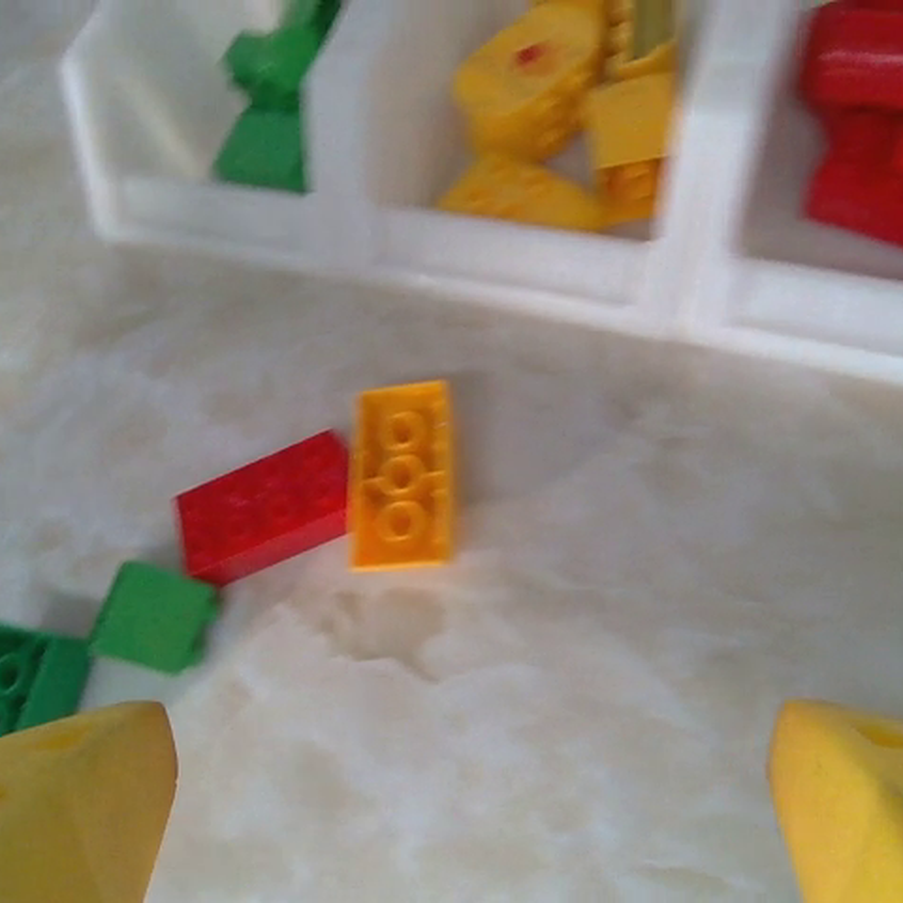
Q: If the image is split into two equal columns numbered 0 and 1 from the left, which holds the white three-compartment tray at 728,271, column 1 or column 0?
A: column 1
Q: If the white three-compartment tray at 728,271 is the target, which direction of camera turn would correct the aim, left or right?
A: right
